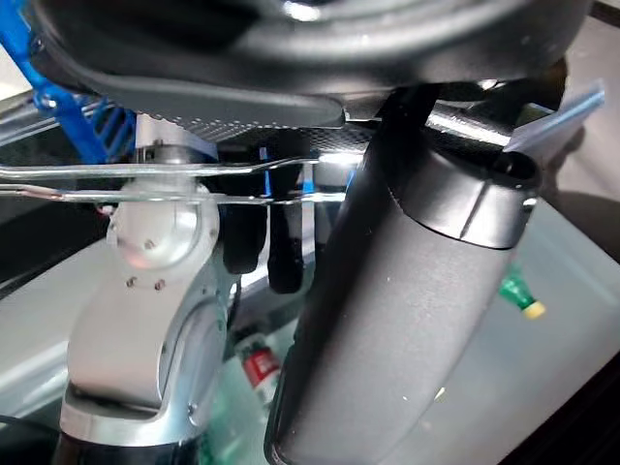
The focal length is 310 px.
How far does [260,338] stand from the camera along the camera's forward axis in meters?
0.58

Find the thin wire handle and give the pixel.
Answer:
[143, 172]

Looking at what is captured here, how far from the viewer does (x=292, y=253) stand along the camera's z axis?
178 millimetres

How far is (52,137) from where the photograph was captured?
535 mm
